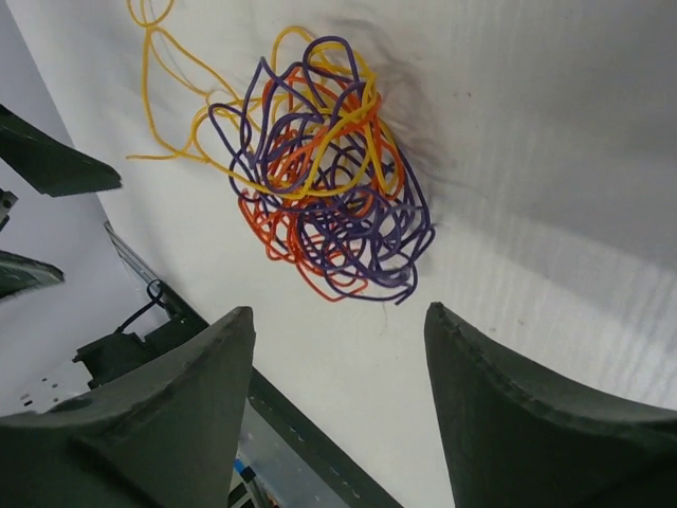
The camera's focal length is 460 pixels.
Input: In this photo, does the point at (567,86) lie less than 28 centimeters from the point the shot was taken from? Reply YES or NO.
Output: YES
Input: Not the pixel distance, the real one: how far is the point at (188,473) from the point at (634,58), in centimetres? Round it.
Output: 14 centimeters
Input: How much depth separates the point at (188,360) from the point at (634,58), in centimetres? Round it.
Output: 2 centimeters
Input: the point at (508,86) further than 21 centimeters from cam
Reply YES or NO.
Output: NO
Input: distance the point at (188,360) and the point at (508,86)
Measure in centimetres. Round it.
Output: 12 centimeters
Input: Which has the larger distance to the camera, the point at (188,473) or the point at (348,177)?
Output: the point at (348,177)
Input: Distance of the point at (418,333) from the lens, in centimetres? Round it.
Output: 25 centimeters
